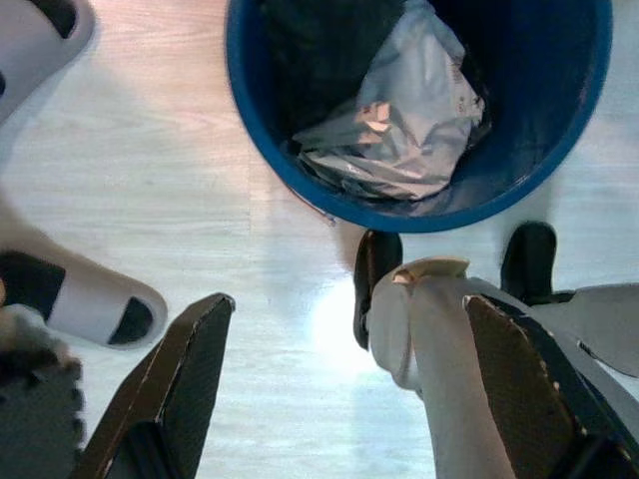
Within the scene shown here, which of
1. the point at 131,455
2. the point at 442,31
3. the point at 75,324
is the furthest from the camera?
the point at 75,324

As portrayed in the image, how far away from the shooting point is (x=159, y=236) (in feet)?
1.999

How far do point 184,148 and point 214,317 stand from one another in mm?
551

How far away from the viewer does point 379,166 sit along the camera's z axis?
1.545ft

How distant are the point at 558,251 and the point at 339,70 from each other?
0.419m

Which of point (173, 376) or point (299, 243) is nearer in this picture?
point (173, 376)

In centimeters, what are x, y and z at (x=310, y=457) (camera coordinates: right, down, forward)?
(-1.9, 34.4, 64.5)

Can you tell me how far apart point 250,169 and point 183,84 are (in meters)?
0.152

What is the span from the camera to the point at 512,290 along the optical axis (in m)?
0.581

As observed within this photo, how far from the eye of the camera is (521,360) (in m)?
0.084

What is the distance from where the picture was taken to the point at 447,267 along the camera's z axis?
32.2 cm

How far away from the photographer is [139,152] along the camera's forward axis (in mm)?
595

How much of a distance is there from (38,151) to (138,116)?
15.7 centimetres

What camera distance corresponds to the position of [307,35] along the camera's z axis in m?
0.403

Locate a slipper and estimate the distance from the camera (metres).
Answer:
(85, 300), 0.556 metres

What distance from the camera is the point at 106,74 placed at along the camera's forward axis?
1.908 ft

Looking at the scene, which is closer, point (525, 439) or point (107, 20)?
point (525, 439)

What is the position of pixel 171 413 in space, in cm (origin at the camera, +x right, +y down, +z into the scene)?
(-2.6, 3.0, 7.1)
